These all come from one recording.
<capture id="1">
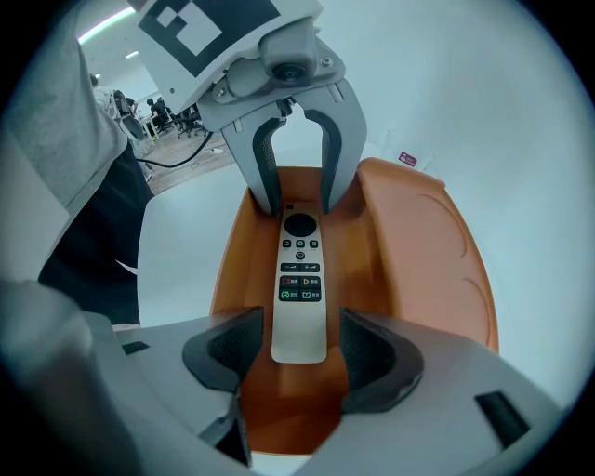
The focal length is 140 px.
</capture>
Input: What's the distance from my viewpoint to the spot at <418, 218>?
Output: 4.3 inches
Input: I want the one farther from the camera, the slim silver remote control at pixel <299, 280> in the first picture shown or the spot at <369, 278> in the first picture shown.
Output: The spot at <369, 278> in the first picture shown
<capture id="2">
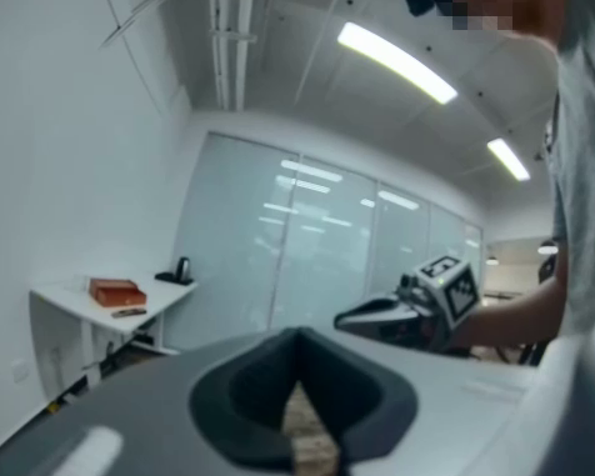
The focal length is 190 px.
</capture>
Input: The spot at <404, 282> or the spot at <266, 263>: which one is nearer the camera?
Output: The spot at <404, 282>
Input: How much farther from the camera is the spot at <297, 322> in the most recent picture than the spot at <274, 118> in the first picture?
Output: 72.8 inches
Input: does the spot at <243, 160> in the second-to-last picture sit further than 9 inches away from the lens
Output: No
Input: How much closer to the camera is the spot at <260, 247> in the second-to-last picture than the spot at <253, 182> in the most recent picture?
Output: 70.0 inches
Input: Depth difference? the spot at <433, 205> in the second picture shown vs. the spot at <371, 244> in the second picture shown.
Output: 15.6 inches
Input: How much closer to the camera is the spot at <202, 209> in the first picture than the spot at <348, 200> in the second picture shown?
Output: 79.9 inches
